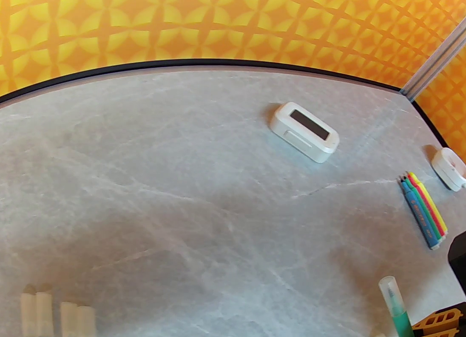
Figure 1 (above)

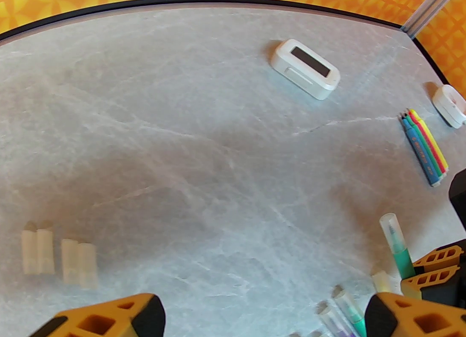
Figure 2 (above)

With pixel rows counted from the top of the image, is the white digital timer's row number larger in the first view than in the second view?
yes
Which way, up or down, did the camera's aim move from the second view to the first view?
up
